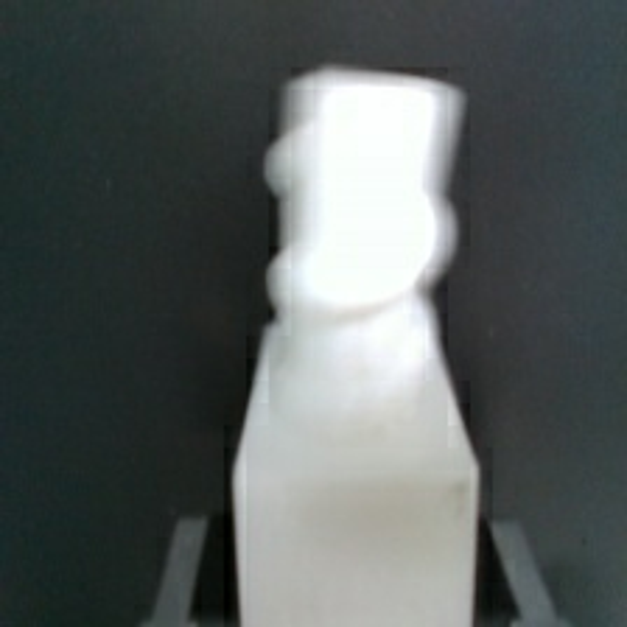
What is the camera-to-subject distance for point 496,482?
0.295 feet

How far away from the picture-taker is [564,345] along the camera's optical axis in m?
0.084

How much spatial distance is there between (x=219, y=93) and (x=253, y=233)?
0.016m

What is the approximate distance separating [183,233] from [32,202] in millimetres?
31

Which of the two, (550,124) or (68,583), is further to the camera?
(68,583)

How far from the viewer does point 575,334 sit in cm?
8.3

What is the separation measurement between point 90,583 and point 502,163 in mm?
103

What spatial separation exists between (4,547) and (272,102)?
8.8cm

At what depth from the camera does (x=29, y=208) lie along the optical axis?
0.289 ft

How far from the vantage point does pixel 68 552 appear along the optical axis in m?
0.103

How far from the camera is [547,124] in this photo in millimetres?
77

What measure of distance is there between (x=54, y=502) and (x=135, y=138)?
5.2cm

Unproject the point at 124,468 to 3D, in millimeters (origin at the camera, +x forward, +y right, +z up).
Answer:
(97, -42, -20)

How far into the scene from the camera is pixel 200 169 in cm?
8.4

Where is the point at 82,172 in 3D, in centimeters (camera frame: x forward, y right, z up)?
(8.6, -4.5, 1.5)

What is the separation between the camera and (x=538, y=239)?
8.1 centimetres

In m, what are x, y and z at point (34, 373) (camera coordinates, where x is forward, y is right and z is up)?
(0.095, -0.060, -0.008)

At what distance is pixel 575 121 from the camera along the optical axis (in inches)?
3.01
